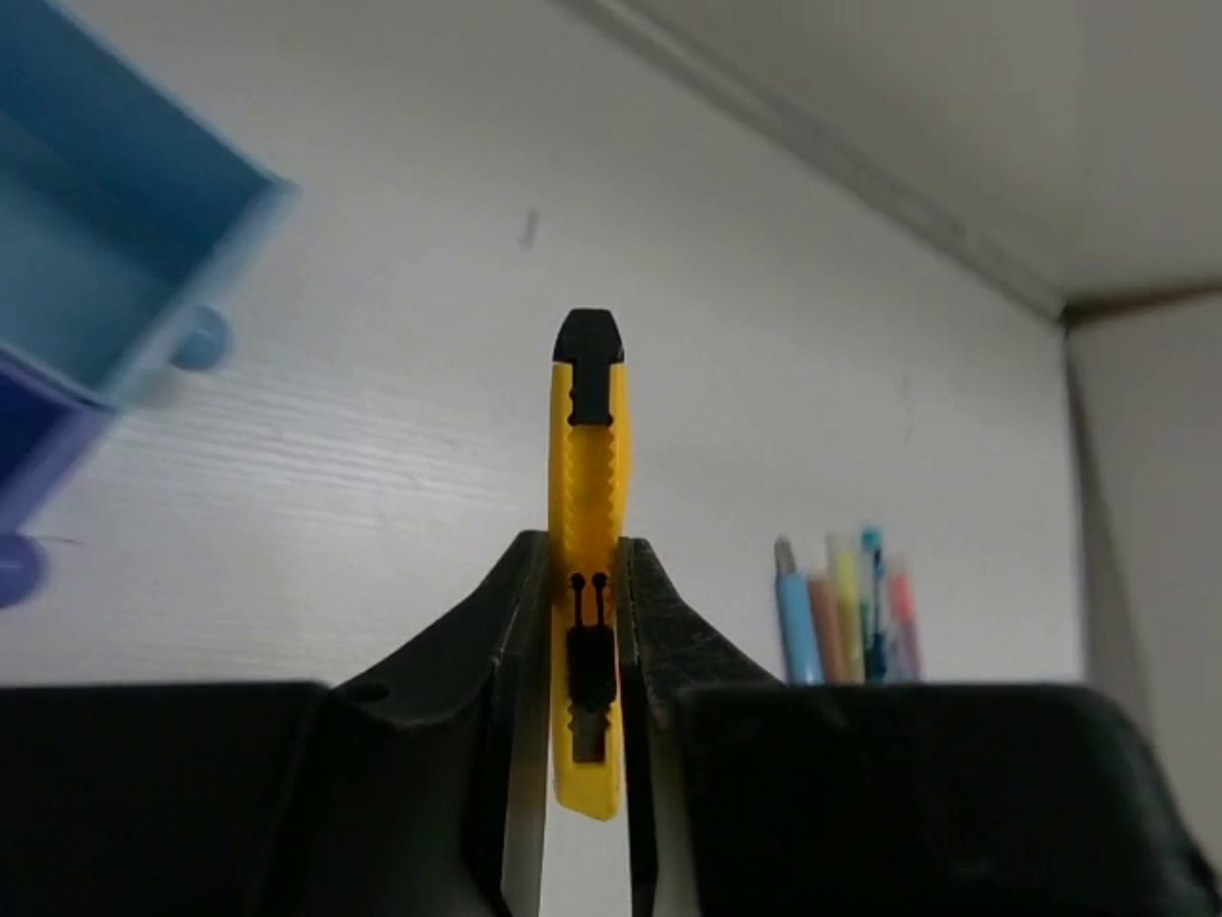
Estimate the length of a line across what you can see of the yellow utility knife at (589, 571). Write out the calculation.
Real size ≈ 9.7 cm
Edge pixels: (589, 310), (589, 814)
Size in the image = 814 - 310 = 504 px
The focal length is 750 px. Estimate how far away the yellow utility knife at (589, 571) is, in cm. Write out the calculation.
Depth = focal length * real size / size in the image = 750 * 9.7 / 504 = 14.4 cm
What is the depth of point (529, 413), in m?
0.316
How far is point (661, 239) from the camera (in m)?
0.377
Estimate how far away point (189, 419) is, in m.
0.237
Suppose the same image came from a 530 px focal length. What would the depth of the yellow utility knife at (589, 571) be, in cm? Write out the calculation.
Depth = focal length * real size / size in the image = 530 * 9.7 / 504 = 10.2 cm
